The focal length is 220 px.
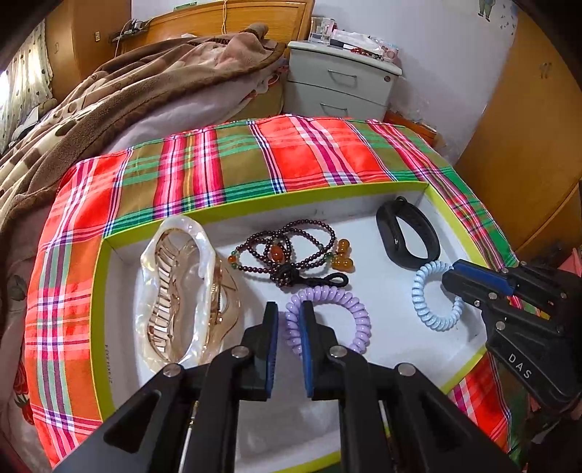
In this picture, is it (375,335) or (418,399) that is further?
(375,335)

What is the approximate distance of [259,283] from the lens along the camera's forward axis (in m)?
0.141

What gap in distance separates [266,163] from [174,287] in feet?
0.456

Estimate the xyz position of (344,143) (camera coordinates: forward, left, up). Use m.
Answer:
(0.241, -0.068, 0.129)

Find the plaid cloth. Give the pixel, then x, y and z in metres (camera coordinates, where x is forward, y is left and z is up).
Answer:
(254, 160), at (0.198, 0.031, 0.085)

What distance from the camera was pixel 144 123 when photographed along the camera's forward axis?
1.018 feet

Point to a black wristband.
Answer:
[406, 233]

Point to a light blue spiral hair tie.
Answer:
(432, 295)

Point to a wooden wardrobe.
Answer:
[527,145]

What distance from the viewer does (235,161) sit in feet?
0.644

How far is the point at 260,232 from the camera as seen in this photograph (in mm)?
158

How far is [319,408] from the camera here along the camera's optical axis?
10.3 centimetres

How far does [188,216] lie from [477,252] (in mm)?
226

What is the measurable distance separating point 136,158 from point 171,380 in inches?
9.52

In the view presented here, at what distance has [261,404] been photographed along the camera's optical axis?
4.01 inches

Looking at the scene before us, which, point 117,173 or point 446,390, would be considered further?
point 117,173

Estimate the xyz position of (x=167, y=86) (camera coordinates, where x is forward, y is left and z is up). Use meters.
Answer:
(0.346, 0.271, 0.368)

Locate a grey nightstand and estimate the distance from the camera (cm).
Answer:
[342,80], 60.3 cm

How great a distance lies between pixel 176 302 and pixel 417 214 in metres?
0.200

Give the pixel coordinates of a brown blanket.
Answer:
(108, 95)

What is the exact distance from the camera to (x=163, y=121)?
0.337 meters

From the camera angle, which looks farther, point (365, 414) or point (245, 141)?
point (245, 141)

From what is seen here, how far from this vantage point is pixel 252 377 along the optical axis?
6.8cm
